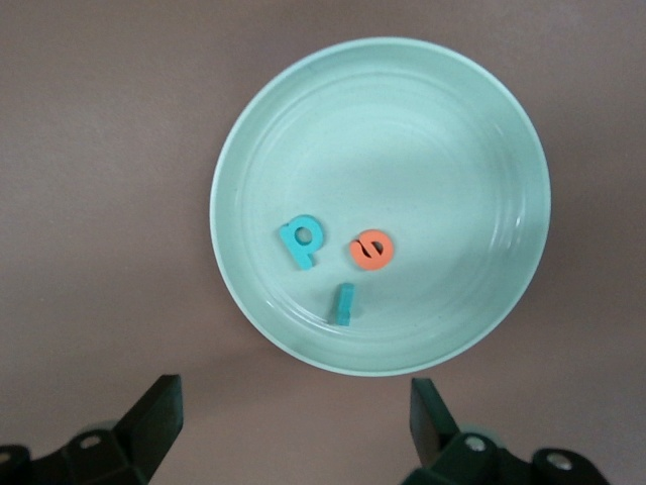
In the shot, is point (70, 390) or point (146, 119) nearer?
point (146, 119)

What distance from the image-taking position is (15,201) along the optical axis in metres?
0.242

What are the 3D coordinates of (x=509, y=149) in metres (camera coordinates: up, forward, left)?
(0.056, 0.228, -0.108)

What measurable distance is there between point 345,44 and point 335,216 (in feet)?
0.319

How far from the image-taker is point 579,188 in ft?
0.822

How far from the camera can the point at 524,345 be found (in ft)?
0.906

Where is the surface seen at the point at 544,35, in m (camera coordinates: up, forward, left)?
(0.123, 0.228, -0.129)

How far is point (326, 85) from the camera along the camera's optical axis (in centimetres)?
22.0

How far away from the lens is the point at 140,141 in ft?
0.775

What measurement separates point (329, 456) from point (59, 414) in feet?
0.655

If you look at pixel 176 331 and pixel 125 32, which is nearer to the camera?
pixel 125 32

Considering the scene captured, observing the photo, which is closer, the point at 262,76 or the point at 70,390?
the point at 262,76

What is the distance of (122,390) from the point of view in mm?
276

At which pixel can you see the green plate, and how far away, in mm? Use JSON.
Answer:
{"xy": [434, 152], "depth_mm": 239}

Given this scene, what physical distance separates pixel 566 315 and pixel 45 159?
357 mm

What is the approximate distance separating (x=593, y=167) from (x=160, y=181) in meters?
0.274

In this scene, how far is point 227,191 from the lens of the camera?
0.225m

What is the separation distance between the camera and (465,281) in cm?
25.7
